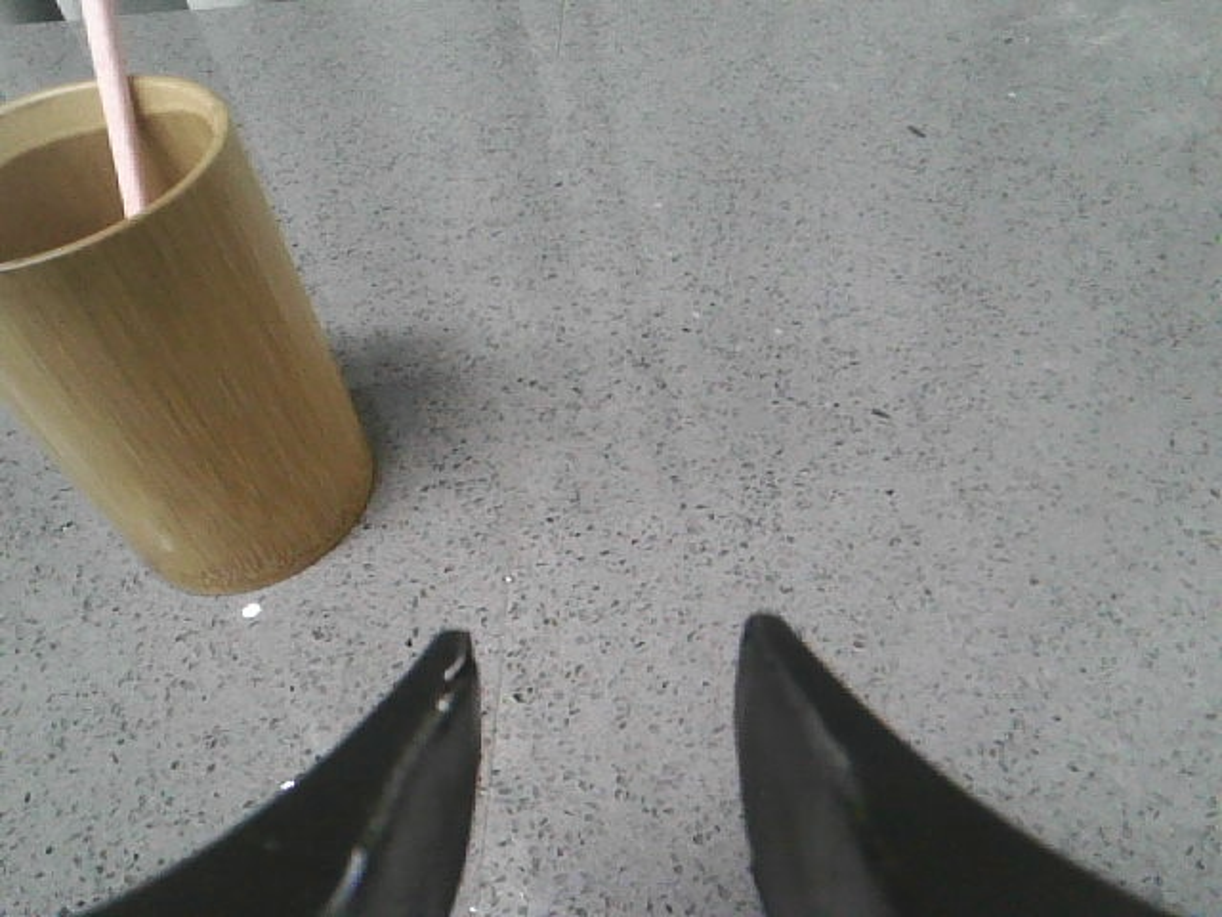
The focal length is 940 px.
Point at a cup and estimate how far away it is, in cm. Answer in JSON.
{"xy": [167, 363], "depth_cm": 22.4}
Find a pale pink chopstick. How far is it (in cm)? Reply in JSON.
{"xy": [125, 151], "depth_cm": 24.4}
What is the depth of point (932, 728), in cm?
24.6
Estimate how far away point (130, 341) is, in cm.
21.5
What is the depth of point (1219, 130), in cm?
40.8
